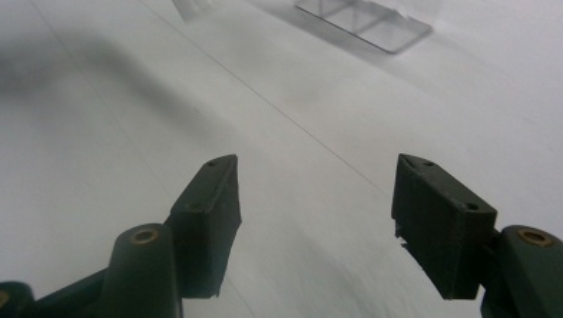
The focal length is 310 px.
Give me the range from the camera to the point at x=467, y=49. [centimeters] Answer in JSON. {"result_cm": 24.8}
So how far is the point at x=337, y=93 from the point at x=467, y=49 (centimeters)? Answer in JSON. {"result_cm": 12.0}
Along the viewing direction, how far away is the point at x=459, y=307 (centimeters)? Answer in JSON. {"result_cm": 13.4}
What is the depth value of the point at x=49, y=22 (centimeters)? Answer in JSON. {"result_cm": 33.3}
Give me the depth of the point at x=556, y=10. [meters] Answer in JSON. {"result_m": 0.272}
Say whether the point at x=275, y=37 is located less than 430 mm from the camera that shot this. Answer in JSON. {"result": true}
